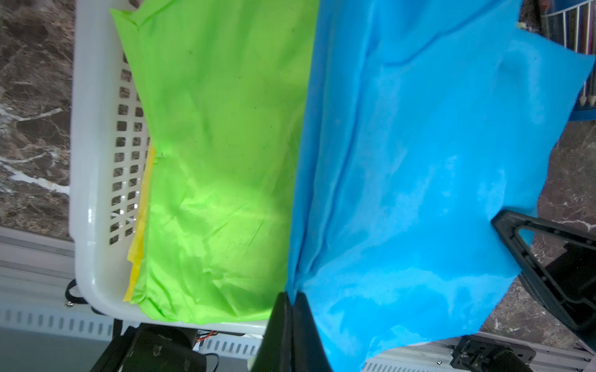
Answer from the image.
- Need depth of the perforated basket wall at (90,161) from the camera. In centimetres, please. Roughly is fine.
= 13
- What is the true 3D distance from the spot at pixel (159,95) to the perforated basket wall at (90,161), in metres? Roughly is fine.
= 0.06
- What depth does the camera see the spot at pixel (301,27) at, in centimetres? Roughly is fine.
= 14
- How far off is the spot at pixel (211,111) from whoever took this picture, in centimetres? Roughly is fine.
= 15
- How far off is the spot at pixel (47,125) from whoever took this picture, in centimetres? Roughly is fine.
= 21
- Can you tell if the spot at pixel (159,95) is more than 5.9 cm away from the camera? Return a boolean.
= True
